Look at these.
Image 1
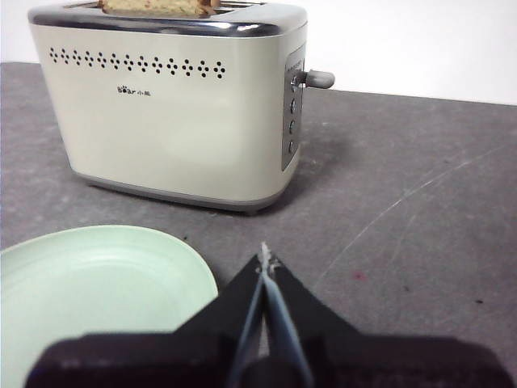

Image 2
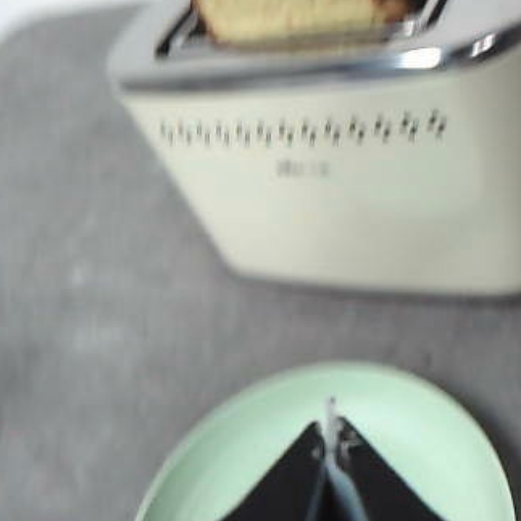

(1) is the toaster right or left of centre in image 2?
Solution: Right
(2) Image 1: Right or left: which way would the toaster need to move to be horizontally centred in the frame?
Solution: Right
